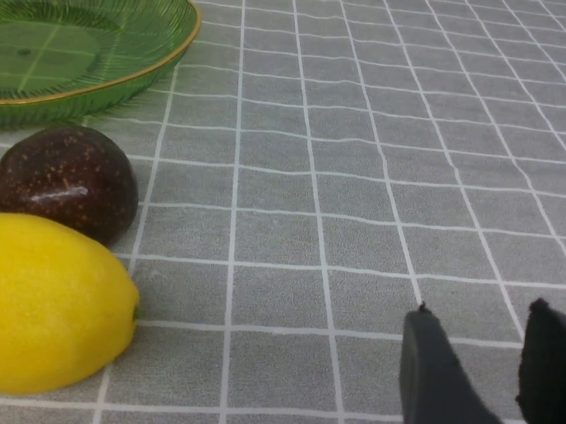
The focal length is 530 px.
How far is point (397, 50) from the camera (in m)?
0.475
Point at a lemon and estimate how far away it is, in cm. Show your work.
Position in the image: (9, 300)
Edge pixels: (12, 214), (12, 394)
Size in the image = 394 - 214 = 180 px
Physical size ≈ 6.6 cm
Depth = focal length * physical size / size in the image = 530 * 6.6 / 180 = 19.4 cm
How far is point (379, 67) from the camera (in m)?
0.449
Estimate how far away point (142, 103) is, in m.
0.366
